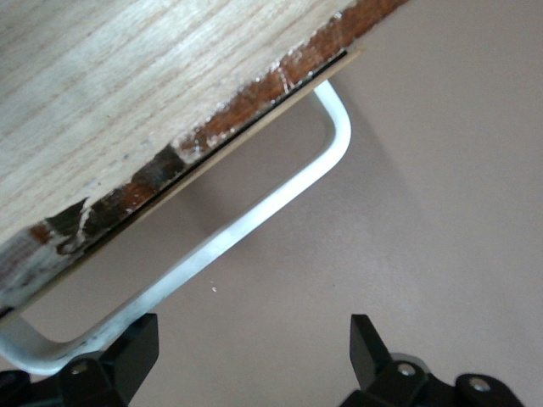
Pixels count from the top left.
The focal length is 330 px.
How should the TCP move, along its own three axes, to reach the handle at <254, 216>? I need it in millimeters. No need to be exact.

right by 2, then up by 60, then back by 16

